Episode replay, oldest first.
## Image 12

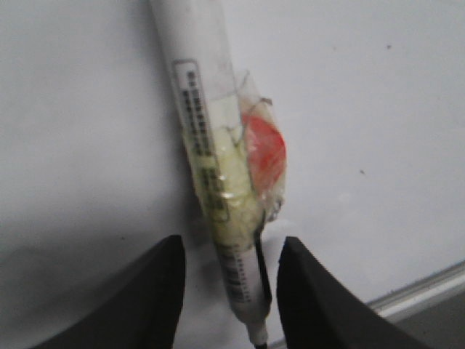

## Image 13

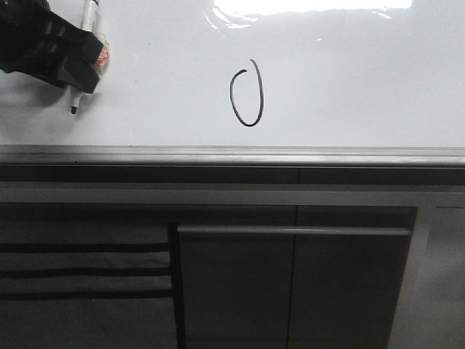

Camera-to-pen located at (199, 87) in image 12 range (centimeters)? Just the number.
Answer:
8.5
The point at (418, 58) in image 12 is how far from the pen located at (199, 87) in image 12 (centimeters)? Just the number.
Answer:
8.2
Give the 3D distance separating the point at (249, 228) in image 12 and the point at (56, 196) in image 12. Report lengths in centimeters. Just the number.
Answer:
5.9
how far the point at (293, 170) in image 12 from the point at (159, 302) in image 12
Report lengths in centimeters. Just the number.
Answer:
6.6
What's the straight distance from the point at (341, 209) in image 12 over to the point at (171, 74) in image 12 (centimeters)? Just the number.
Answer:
8.8
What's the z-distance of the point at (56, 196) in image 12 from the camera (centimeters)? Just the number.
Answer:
10.8
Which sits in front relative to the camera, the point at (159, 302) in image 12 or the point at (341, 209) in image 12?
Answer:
point at (159, 302) in image 12
